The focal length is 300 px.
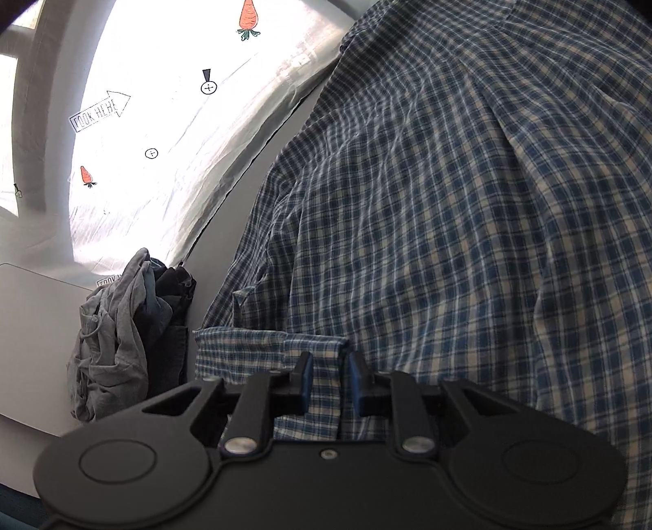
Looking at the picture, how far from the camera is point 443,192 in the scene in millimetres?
149

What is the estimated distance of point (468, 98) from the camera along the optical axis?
144 millimetres

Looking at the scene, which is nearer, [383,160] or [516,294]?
[516,294]

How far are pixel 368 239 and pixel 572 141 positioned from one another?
13.6 centimetres

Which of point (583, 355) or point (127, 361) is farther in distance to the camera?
point (127, 361)

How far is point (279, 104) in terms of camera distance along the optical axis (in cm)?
42.5

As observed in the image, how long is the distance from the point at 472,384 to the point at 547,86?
15.6 cm

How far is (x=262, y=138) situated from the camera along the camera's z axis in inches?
18.59

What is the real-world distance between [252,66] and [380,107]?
0.952ft

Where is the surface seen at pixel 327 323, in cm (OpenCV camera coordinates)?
(-0.3, 2.5, 19.4)

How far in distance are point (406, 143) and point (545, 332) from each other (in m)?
0.145

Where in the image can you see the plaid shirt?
(468, 224)

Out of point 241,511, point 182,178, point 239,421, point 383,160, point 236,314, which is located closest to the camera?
point 241,511

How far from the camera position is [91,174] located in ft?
1.550

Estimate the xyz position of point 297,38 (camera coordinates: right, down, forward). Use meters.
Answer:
(-0.051, -0.358, 0.336)

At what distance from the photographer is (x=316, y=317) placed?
203 millimetres

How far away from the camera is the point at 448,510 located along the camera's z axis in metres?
0.037

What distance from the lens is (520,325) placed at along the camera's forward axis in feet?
0.351
